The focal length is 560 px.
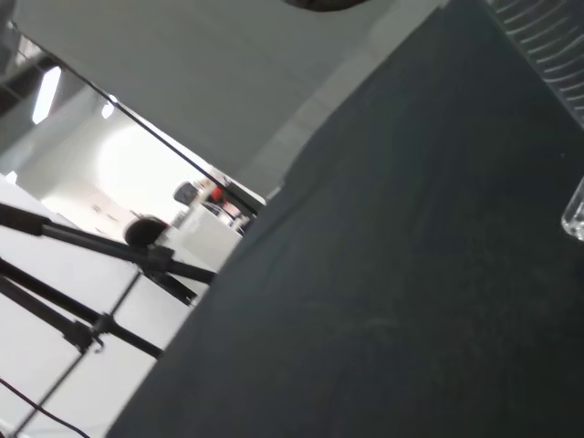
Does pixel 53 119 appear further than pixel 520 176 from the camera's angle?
Yes

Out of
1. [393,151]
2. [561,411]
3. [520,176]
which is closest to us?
[561,411]

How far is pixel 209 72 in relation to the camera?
2.094 metres

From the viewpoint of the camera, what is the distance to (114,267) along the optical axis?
2.693m

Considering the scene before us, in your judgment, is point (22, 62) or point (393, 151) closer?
point (393, 151)

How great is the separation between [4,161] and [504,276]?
7568 millimetres

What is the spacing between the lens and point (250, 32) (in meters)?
1.912

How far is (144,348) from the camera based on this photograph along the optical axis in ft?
3.574

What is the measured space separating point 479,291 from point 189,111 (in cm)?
220.0

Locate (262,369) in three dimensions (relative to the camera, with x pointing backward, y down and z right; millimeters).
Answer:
(-311, 83, -18)

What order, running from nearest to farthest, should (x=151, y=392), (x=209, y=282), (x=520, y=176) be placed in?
(x=520, y=176) → (x=151, y=392) → (x=209, y=282)

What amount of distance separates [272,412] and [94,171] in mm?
8077

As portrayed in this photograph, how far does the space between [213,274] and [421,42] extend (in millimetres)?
405

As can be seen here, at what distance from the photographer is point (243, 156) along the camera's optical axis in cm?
235.8

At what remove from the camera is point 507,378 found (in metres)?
0.144

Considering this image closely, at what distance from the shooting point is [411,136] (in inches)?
15.25

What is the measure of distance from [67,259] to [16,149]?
513.9 centimetres

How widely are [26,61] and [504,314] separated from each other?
790.7 centimetres

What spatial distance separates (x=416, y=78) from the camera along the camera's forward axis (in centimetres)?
51.1

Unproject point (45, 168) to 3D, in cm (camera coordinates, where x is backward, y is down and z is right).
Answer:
(-747.9, -68.6, -331.4)

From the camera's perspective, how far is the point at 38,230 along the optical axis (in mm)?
765

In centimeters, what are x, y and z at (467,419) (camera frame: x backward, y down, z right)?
(-14.6, 5.2, 4.5)

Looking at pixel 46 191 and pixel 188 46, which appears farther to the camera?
pixel 46 191
